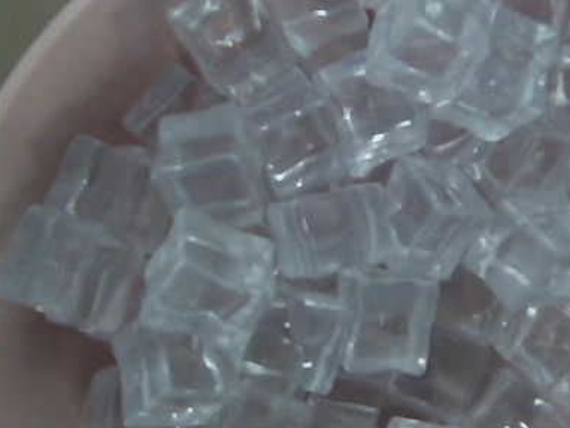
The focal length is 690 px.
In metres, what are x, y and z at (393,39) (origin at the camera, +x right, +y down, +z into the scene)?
(0.024, -0.038, 0.150)

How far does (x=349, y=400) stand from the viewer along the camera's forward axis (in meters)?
0.176

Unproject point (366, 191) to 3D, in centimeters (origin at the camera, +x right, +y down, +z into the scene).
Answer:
(2.0, -0.5, 16.8)

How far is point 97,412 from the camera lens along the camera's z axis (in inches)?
7.03

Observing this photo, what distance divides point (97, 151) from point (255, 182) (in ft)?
0.130

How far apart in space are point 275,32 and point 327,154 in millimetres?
31

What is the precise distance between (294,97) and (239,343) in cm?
5.9

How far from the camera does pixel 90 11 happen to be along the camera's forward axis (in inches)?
6.16

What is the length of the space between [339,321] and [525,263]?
0.047 metres

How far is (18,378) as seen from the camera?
0.160 metres

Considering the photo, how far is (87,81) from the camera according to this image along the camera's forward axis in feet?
0.548

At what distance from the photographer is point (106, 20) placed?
16.1 cm

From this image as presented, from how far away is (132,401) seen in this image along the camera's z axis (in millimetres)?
164

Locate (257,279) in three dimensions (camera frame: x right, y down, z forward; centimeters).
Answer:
(-0.6, 1.5, 15.6)

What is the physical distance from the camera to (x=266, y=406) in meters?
0.165

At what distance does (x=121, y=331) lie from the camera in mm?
165

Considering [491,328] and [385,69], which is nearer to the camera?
[385,69]

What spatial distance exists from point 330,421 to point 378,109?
0.078 m
